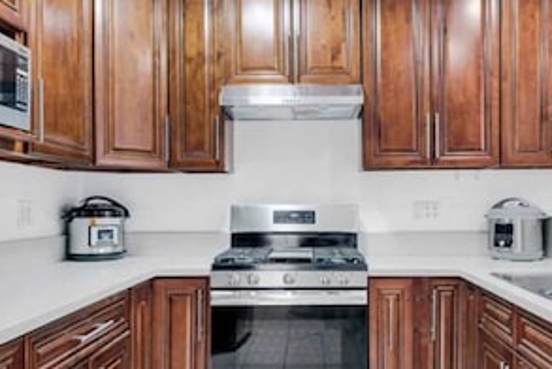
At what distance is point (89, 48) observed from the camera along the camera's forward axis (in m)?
2.64

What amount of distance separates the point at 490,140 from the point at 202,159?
146 centimetres

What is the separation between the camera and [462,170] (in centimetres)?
297

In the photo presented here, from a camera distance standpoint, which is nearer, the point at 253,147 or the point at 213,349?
the point at 213,349

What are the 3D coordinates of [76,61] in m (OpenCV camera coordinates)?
(-0.85, -0.52, 2.52)

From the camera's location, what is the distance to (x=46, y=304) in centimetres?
175

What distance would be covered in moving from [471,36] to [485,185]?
806 mm

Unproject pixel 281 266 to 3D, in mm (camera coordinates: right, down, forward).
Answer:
(33, 384, 2617)

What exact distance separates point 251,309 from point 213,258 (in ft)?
1.34

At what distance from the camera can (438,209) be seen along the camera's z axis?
10.1 feet

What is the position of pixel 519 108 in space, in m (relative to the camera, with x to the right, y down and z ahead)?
(1.23, -0.38, 2.79)

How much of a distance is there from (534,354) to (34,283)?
1810 mm

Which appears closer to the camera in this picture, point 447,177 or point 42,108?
point 42,108

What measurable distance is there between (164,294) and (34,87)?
1051 mm

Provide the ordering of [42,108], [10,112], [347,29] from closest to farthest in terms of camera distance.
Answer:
[10,112] < [42,108] < [347,29]

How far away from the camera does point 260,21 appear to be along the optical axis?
2.90 m

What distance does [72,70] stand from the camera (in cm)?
248

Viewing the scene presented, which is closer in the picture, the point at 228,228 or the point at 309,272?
the point at 309,272

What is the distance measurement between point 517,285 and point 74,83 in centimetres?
201

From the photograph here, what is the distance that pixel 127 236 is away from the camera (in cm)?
319

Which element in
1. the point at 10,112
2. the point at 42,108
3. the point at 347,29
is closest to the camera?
the point at 10,112

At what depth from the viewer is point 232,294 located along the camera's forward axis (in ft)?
8.41

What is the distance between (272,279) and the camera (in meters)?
2.56
